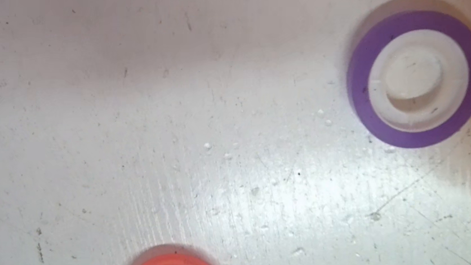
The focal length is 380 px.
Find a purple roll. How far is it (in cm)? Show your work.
Position in the image: (407, 123)
Edges: (416, 11), (416, 147)
Size in pixels = 147 - 11 = 136 px
Actual size ~ 5.2 cm
Distance = focal length * actual size / size in pixels = 380 * 5.2 / 136 = 14.5 cm
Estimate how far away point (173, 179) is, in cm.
17.6
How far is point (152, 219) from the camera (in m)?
0.181
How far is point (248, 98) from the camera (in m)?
0.165
